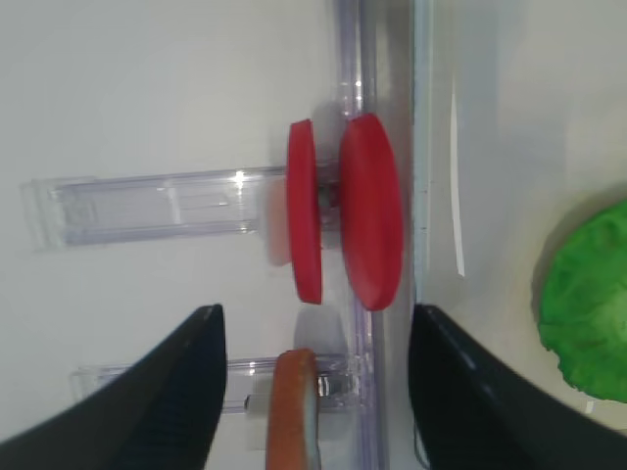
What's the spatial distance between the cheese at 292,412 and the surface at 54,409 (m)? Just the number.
0.181

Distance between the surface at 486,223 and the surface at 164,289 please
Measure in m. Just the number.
0.182

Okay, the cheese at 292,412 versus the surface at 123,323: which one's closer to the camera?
cheese at 292,412

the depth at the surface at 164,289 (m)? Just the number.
0.274

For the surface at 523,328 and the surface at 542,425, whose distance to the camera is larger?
surface at 523,328

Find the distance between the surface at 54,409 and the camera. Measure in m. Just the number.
0.299

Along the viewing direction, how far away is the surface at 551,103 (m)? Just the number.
0.238

